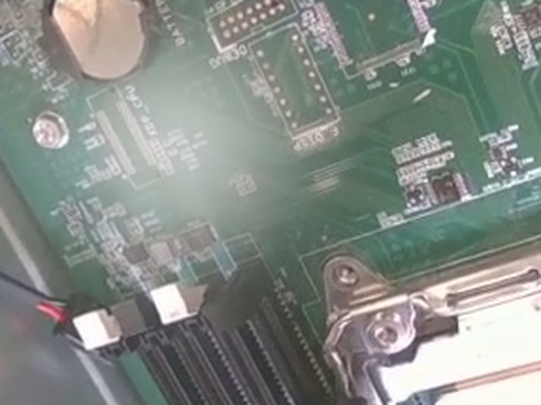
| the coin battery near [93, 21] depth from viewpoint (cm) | 14 |
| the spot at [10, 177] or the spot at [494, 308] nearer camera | spot at [494, 308] |
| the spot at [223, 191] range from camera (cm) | 16 |
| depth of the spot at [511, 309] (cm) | 14 |
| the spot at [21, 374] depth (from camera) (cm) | 16 |
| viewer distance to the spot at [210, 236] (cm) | 16 |
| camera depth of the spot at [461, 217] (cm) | 14 |
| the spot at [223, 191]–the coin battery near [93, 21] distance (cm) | 4 |
